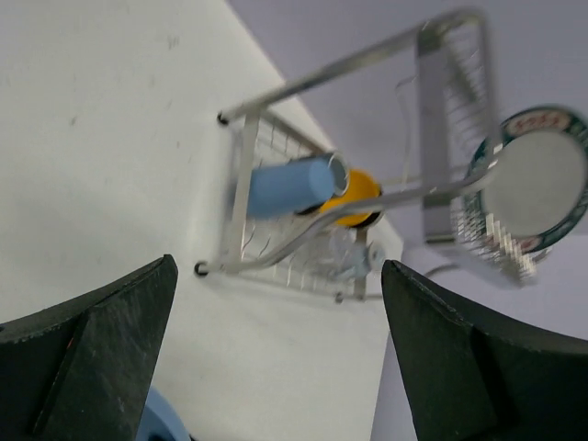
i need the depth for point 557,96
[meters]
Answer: 0.634 m
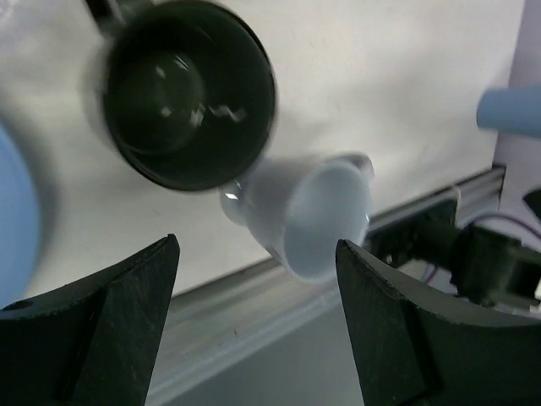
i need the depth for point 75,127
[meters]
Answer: 0.205 m
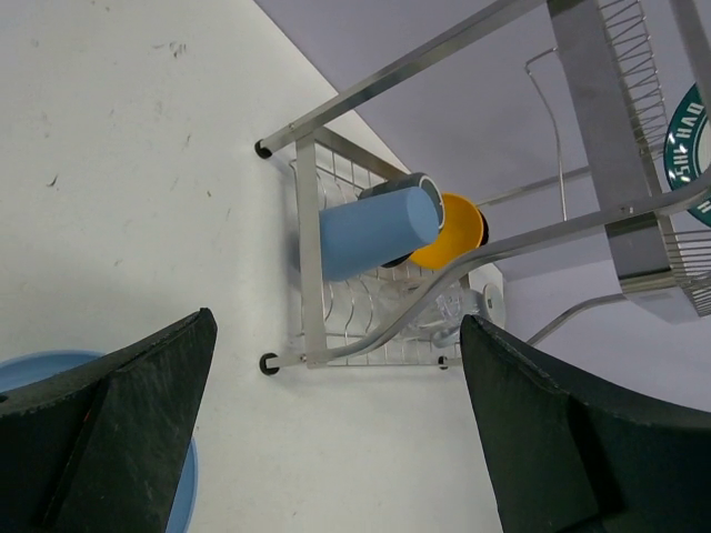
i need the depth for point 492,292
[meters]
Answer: 0.621 m
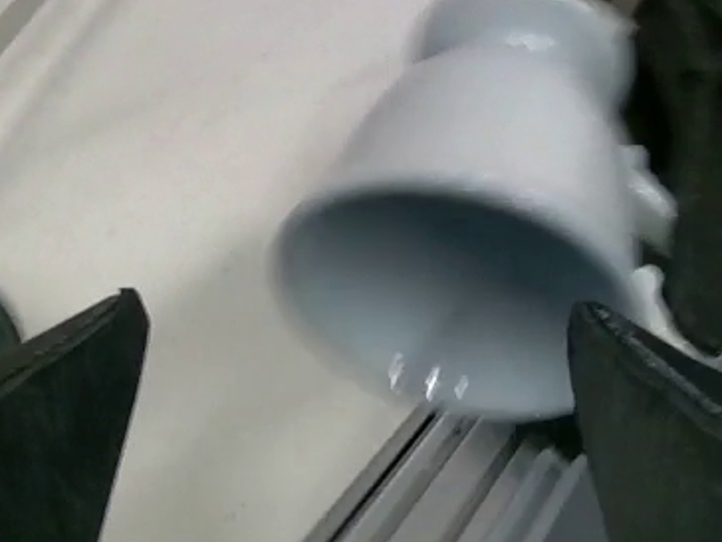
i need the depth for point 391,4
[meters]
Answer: 0.694 m
